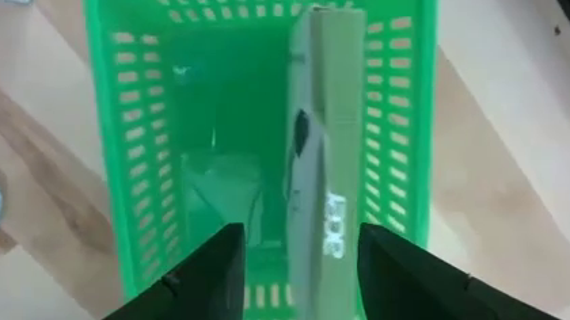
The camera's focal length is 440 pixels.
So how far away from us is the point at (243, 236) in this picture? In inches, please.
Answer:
3.9
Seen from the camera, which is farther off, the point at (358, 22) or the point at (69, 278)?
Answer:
point at (69, 278)
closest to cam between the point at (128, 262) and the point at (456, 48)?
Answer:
point at (128, 262)
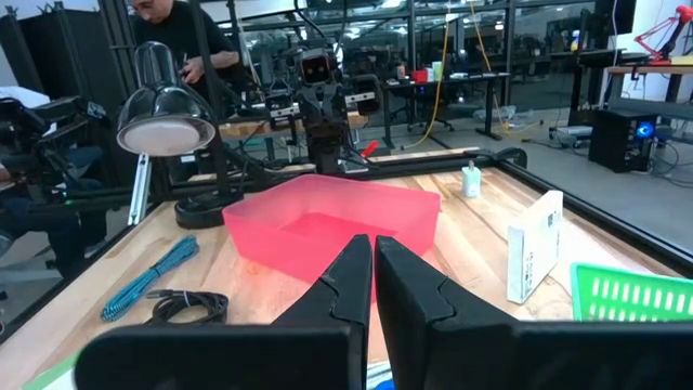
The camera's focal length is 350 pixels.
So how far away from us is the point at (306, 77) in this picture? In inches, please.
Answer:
22.1
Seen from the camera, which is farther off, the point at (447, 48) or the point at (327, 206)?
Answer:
point at (447, 48)
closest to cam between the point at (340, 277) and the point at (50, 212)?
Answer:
point at (340, 277)
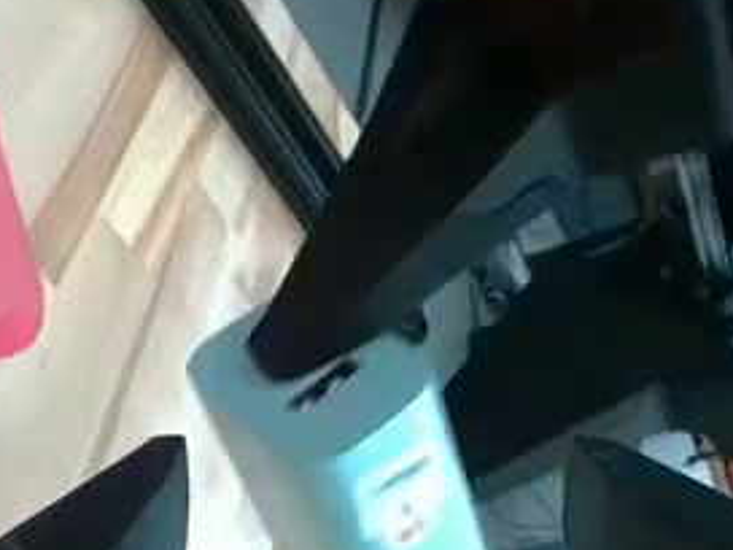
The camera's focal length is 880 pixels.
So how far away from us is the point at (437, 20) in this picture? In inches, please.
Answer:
5.9
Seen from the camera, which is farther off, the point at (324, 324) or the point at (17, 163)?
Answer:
point at (17, 163)
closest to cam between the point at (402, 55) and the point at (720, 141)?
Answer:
point at (720, 141)
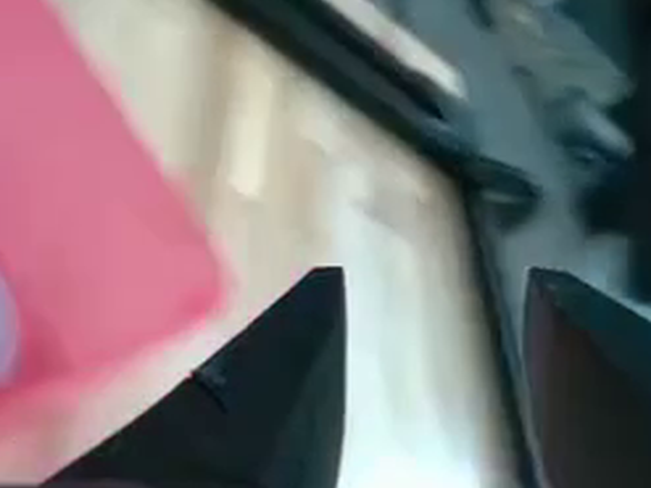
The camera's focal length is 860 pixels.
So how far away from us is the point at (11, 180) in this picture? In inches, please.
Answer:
11.5
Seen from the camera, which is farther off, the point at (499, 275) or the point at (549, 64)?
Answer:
point at (549, 64)
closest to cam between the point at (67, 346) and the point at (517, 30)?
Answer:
point at (67, 346)
